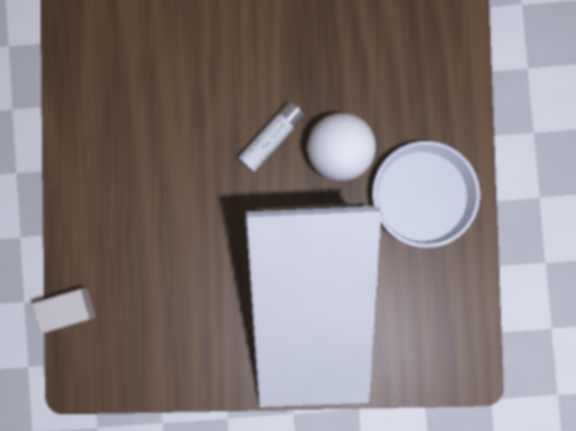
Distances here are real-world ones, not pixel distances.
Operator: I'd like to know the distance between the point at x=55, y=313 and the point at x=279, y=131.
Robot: 185 mm.
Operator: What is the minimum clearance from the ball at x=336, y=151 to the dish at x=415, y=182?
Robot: 7 mm.
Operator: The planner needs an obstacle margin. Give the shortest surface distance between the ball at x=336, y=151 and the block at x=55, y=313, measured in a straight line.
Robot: 168 mm.
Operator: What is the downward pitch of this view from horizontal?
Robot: 85 degrees.
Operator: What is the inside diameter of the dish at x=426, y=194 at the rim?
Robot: 64 mm.
